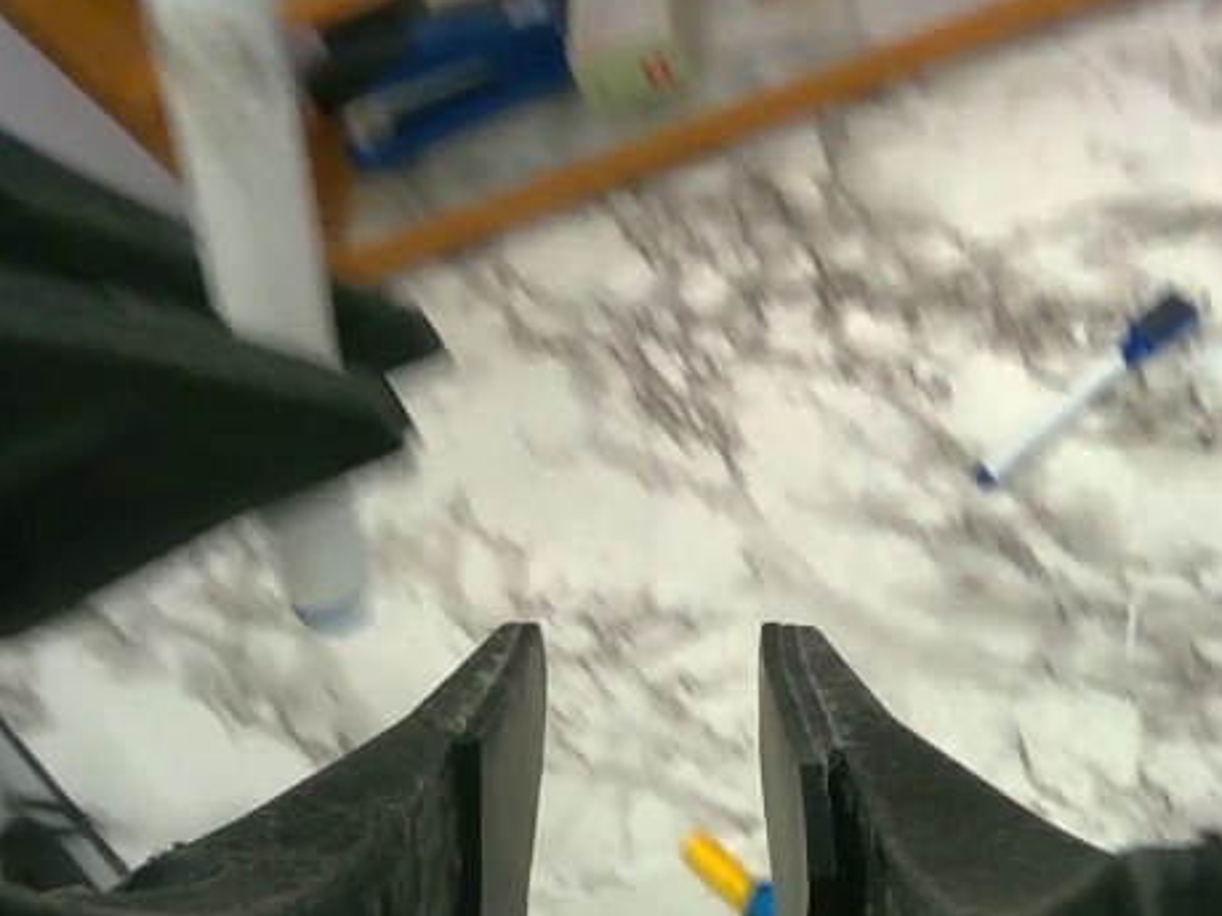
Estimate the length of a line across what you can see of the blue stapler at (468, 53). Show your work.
Actual size ≈ 14.1 cm
Edges: (328, 112), (562, 14)
Size in the image = √((562 − 328)² + (112 − 14)²) = 254 px
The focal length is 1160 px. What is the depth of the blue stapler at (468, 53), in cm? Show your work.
Depth = focal length × actual size / size in the image = 1160 × 14.1 / 254 = 64.4 cm
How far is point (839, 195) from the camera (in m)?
0.531
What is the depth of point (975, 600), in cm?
41.6
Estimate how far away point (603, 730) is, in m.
0.447
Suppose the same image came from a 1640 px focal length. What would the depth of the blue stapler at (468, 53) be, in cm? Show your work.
Depth = focal length × actual size / size in the image = 1640 × 14.1 / 254 = 91.0 cm
